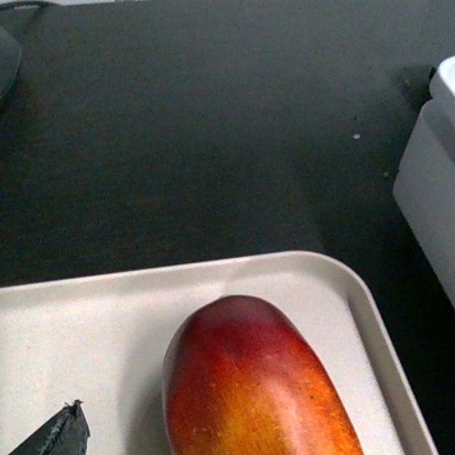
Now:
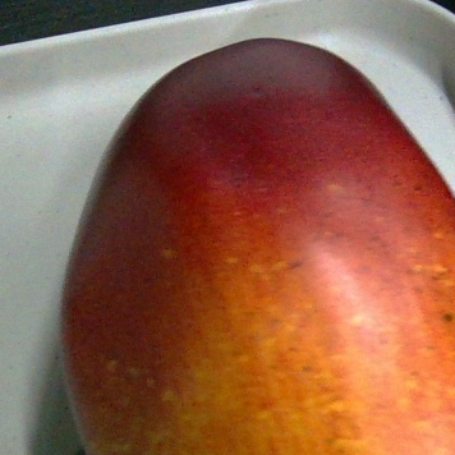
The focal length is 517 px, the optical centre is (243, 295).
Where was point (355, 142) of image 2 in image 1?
[276, 337]
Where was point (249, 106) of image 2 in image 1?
[238, 321]
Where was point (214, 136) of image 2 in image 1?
[224, 332]
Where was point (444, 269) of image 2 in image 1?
[309, 381]
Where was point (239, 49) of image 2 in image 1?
[237, 295]
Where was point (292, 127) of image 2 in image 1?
[253, 330]
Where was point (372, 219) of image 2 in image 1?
[278, 364]
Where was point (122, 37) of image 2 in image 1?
[180, 271]
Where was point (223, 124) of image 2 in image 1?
[228, 328]
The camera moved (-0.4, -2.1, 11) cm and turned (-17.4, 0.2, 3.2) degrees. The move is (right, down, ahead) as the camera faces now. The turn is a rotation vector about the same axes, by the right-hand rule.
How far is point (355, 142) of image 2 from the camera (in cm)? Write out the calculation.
Match in image 1: (276, 337)
Lens distortion: small
Corrected for the turn = (276, 337) rotated by (17.4, -0.2, -3.2) degrees = (273, 176)
Disparity in x = 273 - 355 = -82 px
Pixels from centre = 273 - 243 = 30 px
Depth = (focal length * move right - pixels from centre * move ahead) / disparity = (517 * (-0.4) - 30 * 11) / (-82) = (-206.8 - 330) / (-82) = -536.8 / (-82) = 6.5 cm
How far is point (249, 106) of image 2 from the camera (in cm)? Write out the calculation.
Match in image 1: (238, 321)
Lens distortion: small
Corrected for the turn = (238, 321) rotated by (17.4, -0.2, -3.2) degrees = (233, 161)
Disparity in y = 161 - 106 = 55 px
Pixels from centre = 161 - 295 = -134 px
Depth = (focal length * move down - pixels from centre * move ahead) / disparity = (517 * (-2.1) - (-134) * 11) / 55 = (-1085.7 - (-1474)) / 55 = 388.3 / 55 = 7.1 cm
